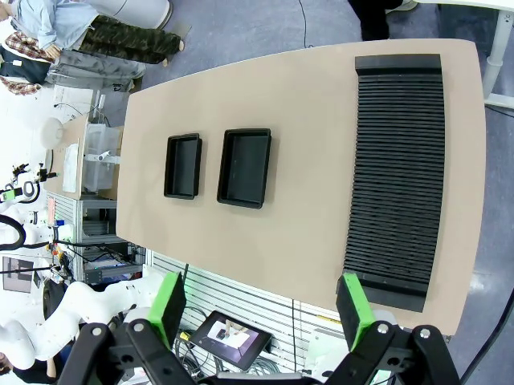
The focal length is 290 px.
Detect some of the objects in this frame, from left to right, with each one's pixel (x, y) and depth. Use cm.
- white paper sheet: [71, 162], 178.5 cm
- clear plastic bin: [99, 139], 200.1 cm
- black plastic tray: [183, 160], 86.0 cm
- black tablet: [238, 343], 82.0 cm
- black plastic tray: [246, 152], 72.4 cm
- black ribbed panel: [392, 238], 50.2 cm

